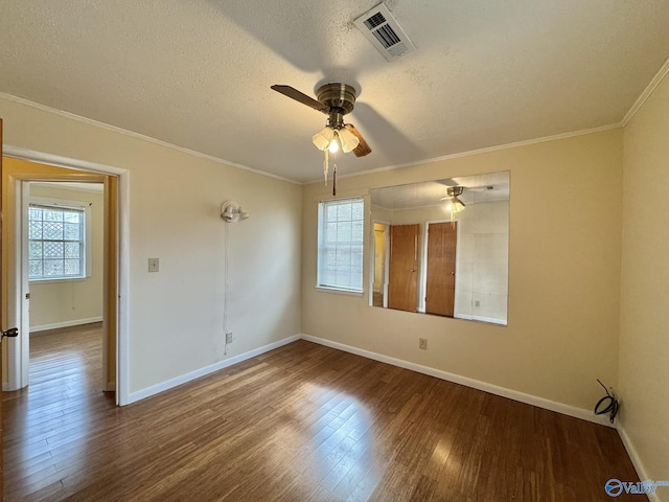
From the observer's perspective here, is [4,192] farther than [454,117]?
Yes

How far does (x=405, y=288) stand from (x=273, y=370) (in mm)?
1846

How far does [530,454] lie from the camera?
6.09 feet

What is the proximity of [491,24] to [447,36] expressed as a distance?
181 mm

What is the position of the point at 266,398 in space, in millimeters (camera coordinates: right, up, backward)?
(-647, -1399, -2512)

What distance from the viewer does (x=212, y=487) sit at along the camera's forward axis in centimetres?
158

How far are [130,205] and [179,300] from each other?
3.35ft

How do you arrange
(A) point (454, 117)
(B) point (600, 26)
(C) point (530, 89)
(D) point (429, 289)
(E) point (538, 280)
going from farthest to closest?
(D) point (429, 289), (E) point (538, 280), (A) point (454, 117), (C) point (530, 89), (B) point (600, 26)

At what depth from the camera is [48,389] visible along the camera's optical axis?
258cm

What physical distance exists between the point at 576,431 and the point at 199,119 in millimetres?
3866

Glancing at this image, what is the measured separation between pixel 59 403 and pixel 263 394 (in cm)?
178

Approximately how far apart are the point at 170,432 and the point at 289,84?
8.67 feet

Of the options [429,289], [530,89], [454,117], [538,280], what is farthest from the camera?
[429,289]

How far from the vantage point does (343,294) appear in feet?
12.2

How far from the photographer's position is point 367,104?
185cm

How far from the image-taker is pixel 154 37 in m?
1.29

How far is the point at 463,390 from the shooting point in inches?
106

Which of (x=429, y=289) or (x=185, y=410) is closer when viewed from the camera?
(x=185, y=410)

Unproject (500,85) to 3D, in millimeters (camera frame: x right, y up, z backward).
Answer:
(1006, 1006, -1612)

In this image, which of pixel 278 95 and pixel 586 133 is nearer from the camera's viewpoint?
pixel 278 95

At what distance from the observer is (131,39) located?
4.27ft

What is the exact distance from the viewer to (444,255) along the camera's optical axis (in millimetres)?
2975

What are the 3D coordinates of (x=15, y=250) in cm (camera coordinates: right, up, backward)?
(-305, 0, -254)
